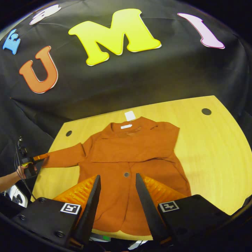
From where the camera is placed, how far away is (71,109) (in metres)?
0.684

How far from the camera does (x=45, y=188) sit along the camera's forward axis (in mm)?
404

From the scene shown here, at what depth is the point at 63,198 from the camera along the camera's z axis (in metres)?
0.074

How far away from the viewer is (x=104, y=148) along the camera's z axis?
1.630 feet

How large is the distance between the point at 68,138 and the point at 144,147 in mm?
510

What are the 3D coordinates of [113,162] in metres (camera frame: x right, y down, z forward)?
(-0.048, 0.168, 0.435)

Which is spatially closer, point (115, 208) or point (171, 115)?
point (115, 208)

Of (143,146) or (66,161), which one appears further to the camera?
(66,161)

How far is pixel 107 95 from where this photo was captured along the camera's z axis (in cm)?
60.3

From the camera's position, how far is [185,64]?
16.72 inches

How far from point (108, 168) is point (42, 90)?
2.122ft

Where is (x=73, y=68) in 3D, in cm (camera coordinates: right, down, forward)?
(-26.2, -34.1, 46.0)

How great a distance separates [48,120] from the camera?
728 millimetres

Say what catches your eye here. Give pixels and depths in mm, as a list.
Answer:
- orange garment (133,157): 422 mm

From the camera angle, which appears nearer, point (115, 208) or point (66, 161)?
point (115, 208)

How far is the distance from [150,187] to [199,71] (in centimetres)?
65.4

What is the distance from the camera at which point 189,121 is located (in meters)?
0.487

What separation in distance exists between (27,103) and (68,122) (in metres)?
0.398
